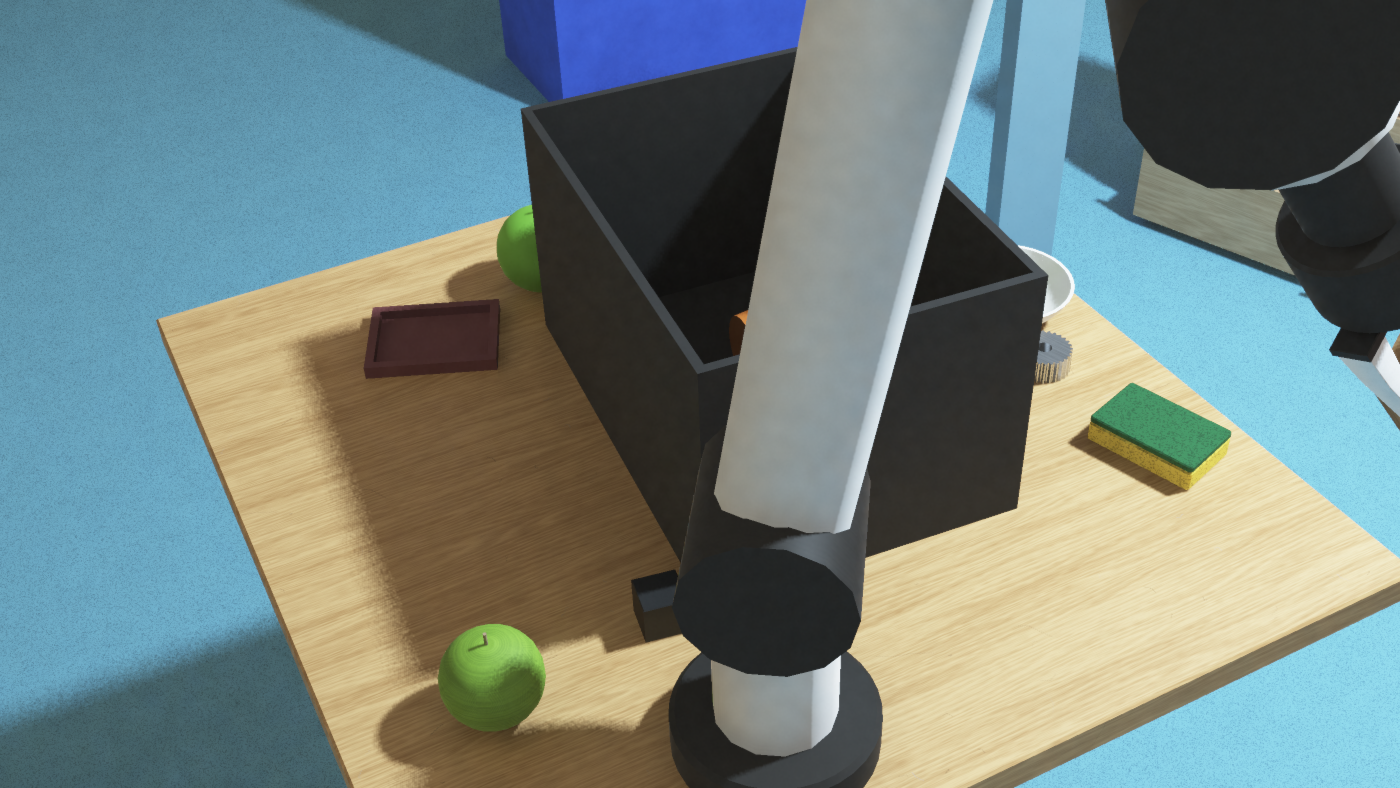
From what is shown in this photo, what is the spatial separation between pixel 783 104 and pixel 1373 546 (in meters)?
0.597

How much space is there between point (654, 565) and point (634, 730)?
0.155 meters

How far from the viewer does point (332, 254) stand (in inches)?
113.73

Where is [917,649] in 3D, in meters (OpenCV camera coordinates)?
(0.153, 0.180, 1.108)

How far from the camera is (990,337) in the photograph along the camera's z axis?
3.574 ft

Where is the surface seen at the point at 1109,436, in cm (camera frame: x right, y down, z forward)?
(32.7, 3.4, 125.4)

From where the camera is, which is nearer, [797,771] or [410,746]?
[797,771]

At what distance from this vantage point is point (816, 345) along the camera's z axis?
2.572ft

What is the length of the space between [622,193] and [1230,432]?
1.770 feet

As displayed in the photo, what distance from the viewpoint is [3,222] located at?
9.869 feet

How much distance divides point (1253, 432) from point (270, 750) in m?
1.521

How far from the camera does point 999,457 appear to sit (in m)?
1.170

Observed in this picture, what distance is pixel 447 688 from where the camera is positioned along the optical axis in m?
1.032

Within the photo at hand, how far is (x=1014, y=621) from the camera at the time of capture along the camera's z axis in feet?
3.691

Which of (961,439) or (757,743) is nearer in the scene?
(757,743)

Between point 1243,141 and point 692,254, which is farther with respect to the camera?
point 692,254

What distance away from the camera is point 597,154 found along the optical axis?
1.323m
